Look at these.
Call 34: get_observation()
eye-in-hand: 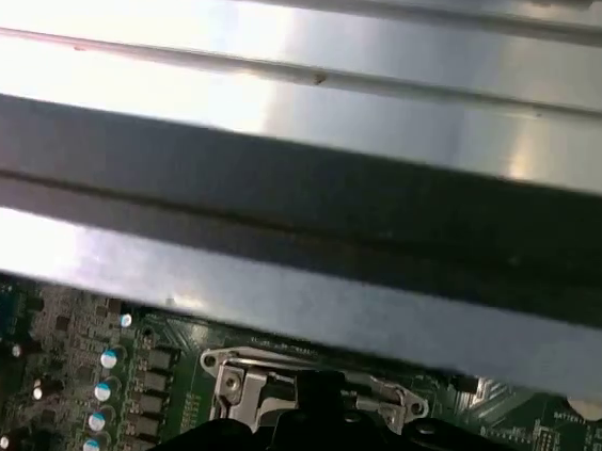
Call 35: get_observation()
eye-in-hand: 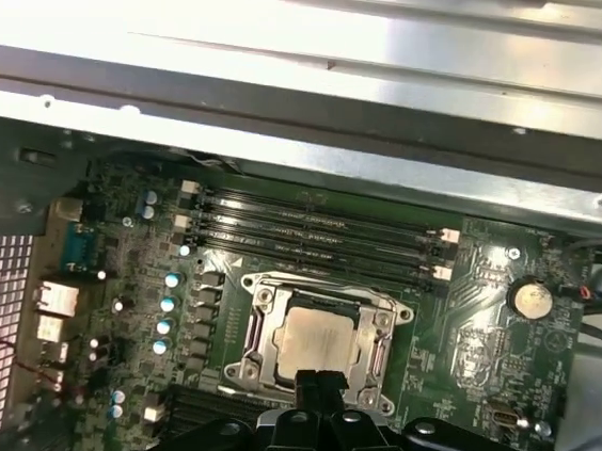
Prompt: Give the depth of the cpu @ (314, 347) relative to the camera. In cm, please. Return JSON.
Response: {"value_cm": 24.6}

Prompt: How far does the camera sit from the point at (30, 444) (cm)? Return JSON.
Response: {"value_cm": 24.3}

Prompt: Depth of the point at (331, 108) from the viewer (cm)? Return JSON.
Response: {"value_cm": 10.2}

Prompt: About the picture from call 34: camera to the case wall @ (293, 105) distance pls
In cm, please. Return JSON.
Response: {"value_cm": 22.2}

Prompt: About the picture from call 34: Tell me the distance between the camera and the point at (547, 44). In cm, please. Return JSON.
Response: {"value_cm": 21.4}

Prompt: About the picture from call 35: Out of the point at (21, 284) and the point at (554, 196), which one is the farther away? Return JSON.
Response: {"value": "point at (21, 284)"}

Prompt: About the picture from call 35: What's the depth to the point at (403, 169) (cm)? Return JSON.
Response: {"value_cm": 10.1}

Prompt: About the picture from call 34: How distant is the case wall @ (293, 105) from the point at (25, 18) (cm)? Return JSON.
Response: {"value_cm": 15.5}

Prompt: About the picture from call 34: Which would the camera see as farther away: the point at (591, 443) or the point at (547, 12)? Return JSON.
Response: {"value": "point at (547, 12)"}

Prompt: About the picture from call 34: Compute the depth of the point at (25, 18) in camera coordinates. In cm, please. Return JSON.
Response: {"value_cm": 22.5}

